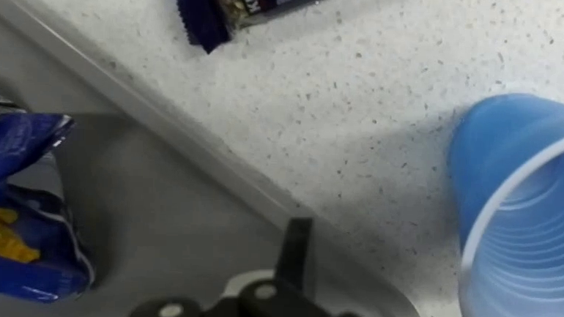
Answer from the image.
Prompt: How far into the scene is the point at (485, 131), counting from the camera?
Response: Roughly 201 mm from the viewpoint.

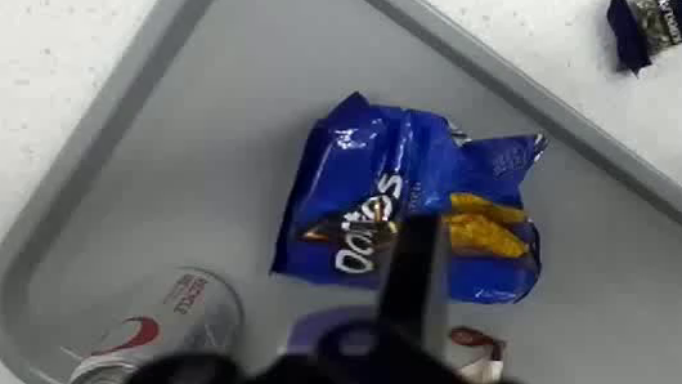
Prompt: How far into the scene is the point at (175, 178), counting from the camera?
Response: Roughly 532 mm from the viewpoint.

